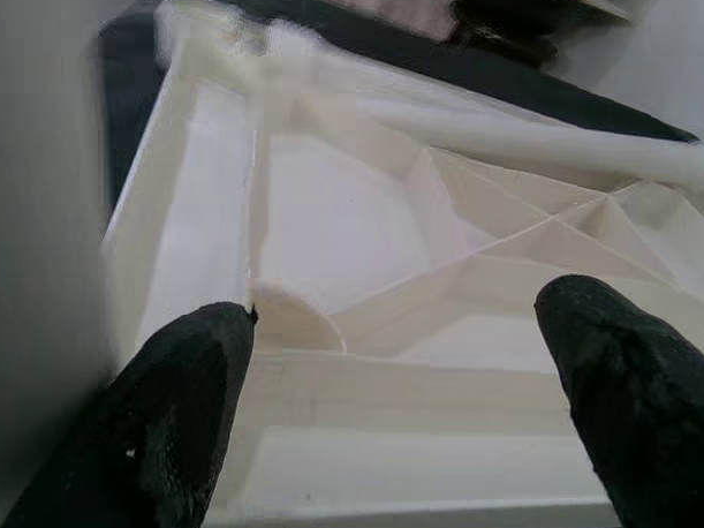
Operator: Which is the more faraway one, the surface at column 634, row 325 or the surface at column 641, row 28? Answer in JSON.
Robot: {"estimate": "surface at column 641, row 28"}
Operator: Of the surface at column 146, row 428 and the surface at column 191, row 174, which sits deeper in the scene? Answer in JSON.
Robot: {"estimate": "surface at column 191, row 174"}
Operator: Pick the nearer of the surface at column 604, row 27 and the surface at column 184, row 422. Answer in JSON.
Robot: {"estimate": "surface at column 184, row 422"}
